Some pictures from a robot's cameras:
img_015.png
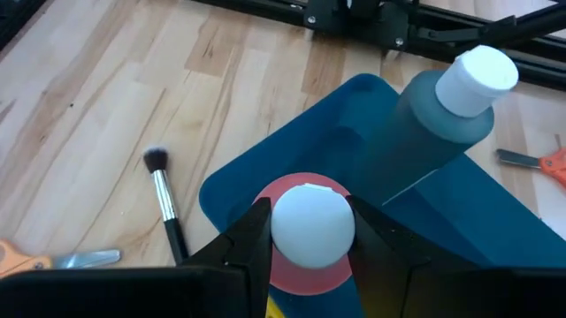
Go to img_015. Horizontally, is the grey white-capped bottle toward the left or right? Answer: right
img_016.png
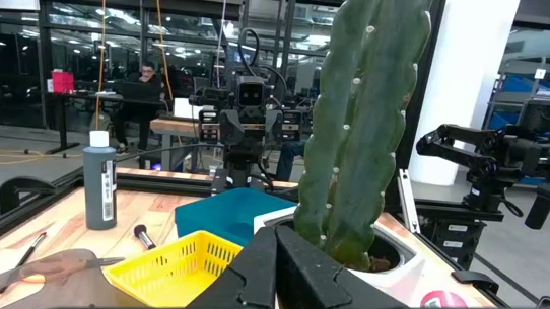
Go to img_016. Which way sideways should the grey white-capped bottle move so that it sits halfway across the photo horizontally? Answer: right
